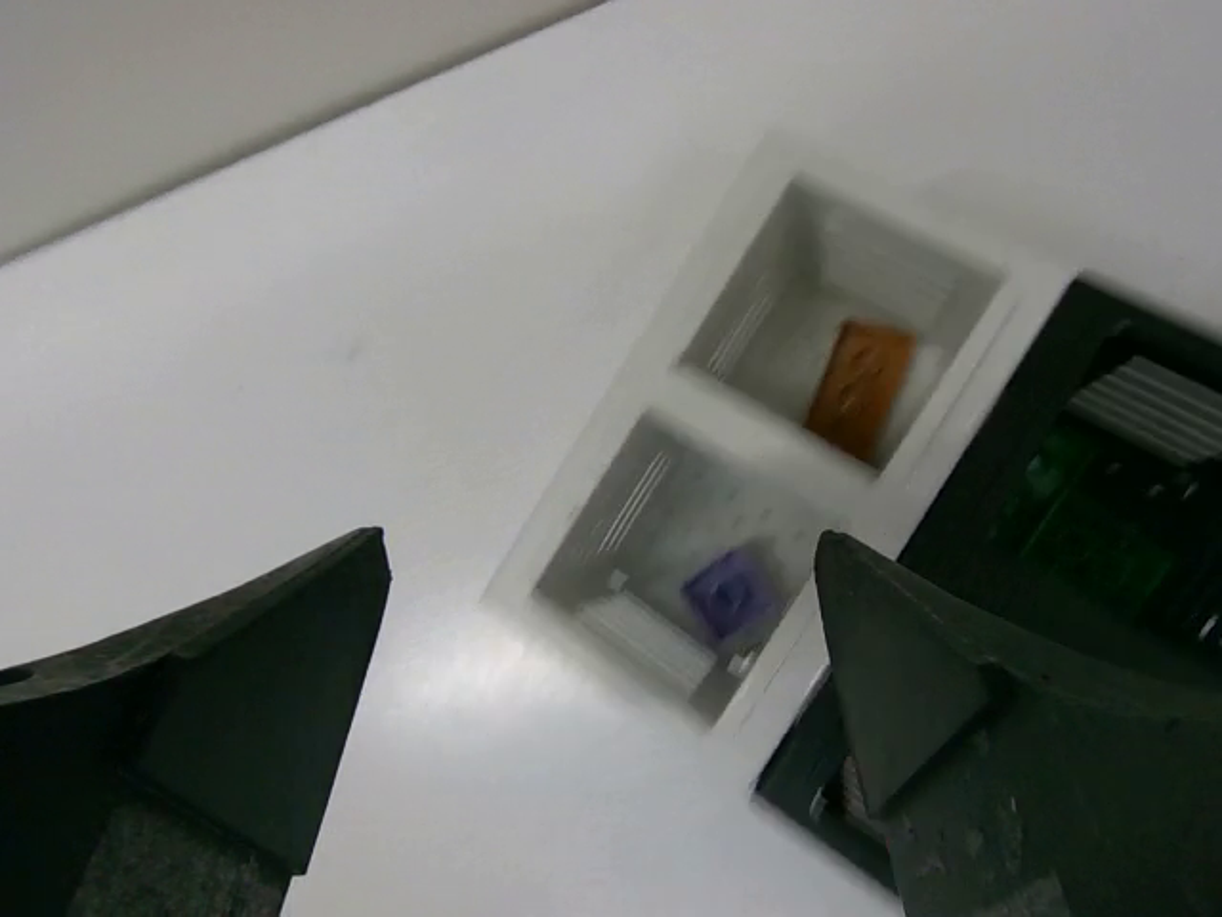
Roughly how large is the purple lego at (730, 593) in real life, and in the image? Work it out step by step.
Physical size ≈ 3.1 cm
Edge pixels: (710, 563), (750, 623)
Size in pixels = sqrt((750 - 710)^2 + (623 - 563)^2) = 72 px
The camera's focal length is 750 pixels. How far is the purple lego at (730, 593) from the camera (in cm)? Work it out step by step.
Distance from the camera = focal length * physical size / size in pixels = 750 * 3.1 / 72 = 32.3 cm
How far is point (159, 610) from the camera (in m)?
0.432
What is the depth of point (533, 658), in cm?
37.6
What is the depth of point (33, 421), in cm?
46.9
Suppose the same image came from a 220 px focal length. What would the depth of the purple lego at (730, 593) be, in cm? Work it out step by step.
Distance from the camera = focal length * physical size / size in pixels = 220 * 3.1 / 72 = 9.5 cm
